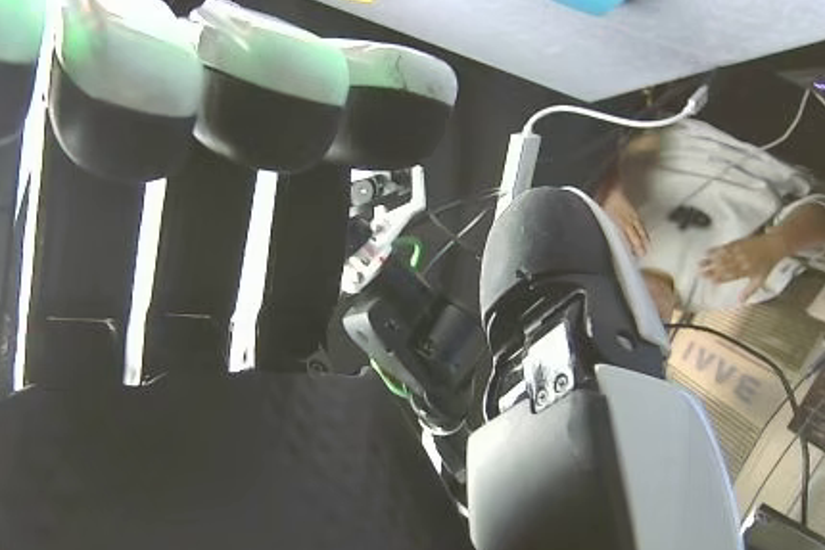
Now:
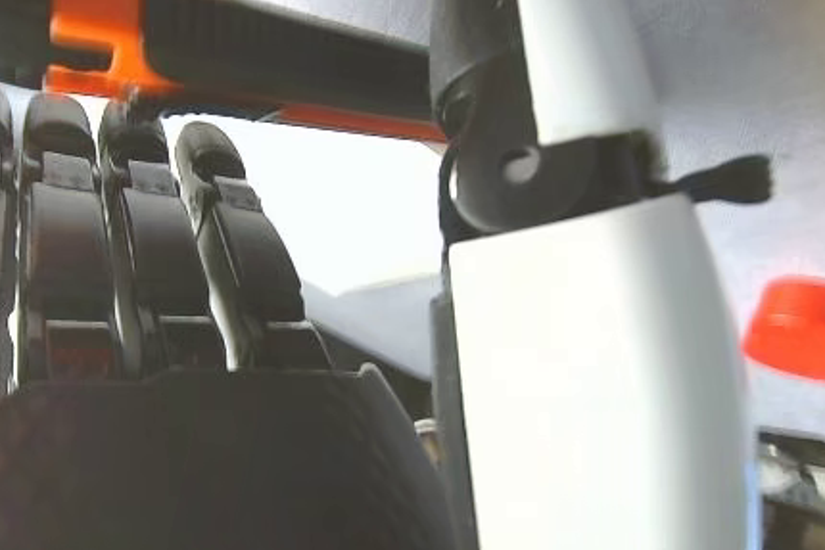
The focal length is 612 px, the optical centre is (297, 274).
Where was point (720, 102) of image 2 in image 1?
out of view
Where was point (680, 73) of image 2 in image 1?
out of view
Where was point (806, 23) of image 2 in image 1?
out of view
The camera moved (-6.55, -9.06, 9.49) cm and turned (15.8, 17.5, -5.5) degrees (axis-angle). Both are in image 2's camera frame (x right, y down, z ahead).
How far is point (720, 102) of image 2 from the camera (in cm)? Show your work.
In image 1: out of view, so can't triangulate
Estimated depth ~ 14.1 cm
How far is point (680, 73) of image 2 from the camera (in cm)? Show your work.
In image 1: out of view, so can't triangulate
Estimated depth ~ 13.8 cm
